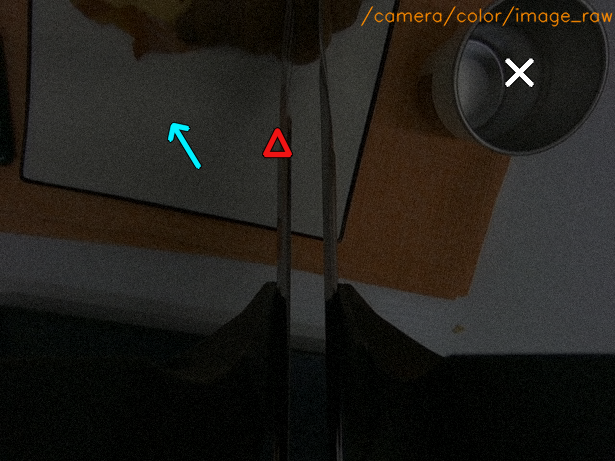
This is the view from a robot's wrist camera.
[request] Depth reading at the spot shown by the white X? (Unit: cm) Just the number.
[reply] 24.1
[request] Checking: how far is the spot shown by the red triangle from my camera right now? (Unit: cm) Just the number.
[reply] 25.5
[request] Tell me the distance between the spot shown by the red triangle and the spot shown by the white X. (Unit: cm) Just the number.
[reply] 16.3
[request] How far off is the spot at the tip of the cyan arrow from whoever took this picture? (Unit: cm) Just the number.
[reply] 24.9
